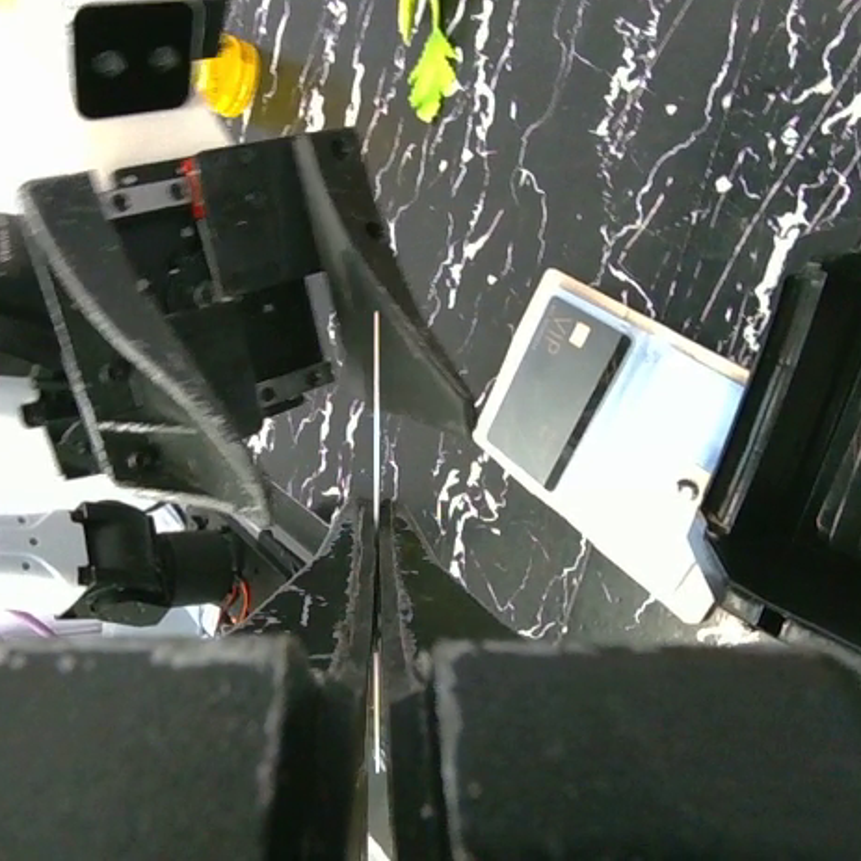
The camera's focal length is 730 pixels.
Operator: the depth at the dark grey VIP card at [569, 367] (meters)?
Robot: 0.360
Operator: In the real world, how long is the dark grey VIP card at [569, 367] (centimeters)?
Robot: 8.3
